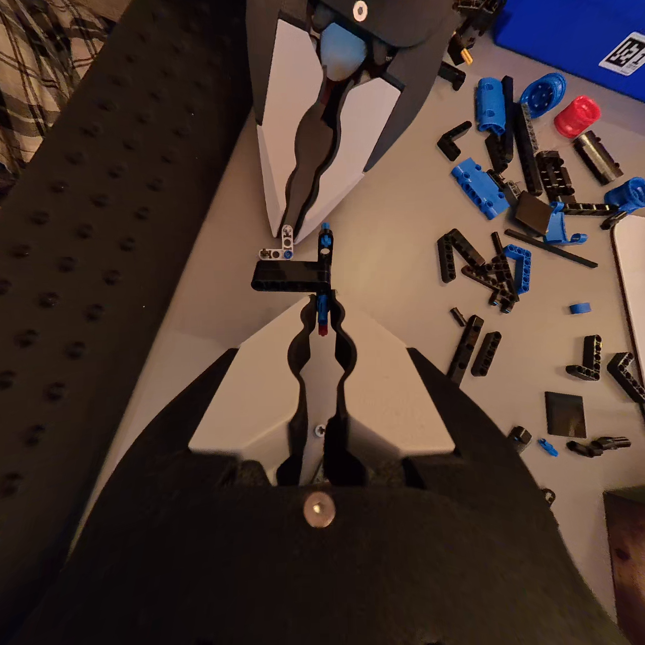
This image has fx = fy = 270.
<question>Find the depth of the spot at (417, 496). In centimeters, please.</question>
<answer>From the viewpoint of this photo, the spot at (417, 496) is 5.2 cm away.</answer>
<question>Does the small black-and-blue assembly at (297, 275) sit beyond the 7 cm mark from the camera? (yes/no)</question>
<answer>Yes</answer>
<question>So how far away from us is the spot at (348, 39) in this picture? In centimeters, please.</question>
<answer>The camera sees the spot at (348, 39) at a depth of 13.3 cm.</answer>
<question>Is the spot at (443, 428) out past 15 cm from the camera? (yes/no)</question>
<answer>No</answer>
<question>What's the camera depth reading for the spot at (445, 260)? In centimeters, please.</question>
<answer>The camera is separated from the spot at (445, 260) by 21.3 cm.</answer>
